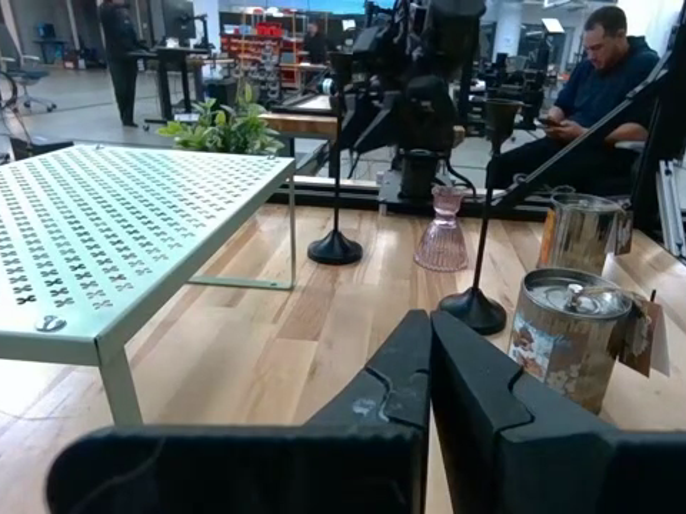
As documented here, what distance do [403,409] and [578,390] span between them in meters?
0.295

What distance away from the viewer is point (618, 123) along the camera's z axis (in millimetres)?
683

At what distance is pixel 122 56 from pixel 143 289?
13.141 ft

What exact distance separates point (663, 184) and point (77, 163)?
773mm

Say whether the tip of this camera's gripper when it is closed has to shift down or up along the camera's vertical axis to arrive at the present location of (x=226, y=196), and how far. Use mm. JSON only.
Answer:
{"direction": "up", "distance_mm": 63}

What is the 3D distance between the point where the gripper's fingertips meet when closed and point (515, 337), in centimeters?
24.9

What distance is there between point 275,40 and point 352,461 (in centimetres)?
365.0

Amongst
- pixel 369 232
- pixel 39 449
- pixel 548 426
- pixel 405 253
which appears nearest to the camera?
pixel 548 426

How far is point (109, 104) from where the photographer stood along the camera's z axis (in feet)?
12.802

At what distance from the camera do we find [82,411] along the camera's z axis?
0.338 m

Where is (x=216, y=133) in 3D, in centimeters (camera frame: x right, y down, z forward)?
(-17.8, -17.6, 68.1)

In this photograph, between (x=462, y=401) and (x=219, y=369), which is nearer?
(x=462, y=401)

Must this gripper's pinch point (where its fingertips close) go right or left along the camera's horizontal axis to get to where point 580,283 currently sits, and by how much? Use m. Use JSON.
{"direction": "right", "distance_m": 0.153}

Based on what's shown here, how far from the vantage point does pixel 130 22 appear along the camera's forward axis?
3.584 metres

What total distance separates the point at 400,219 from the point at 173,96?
3.437 meters

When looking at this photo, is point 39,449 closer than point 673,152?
Yes

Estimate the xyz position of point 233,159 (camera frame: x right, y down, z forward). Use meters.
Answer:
(-0.102, -0.093, 0.451)

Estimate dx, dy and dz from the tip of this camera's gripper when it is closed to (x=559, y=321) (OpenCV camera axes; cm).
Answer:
(12.0, 2.3, 18.2)

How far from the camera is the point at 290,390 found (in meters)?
0.355

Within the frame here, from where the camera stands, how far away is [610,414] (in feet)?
1.070

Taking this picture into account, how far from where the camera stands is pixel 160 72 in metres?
3.546

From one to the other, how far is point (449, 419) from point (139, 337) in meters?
0.392

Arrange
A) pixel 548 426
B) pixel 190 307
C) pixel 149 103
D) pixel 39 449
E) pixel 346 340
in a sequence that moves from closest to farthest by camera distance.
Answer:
pixel 548 426 → pixel 39 449 → pixel 346 340 → pixel 190 307 → pixel 149 103

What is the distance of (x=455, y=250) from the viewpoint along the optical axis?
0.571 meters

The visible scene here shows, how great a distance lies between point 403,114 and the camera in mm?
511

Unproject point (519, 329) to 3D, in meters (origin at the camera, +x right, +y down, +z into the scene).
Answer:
(0.127, 0.052, 0.321)
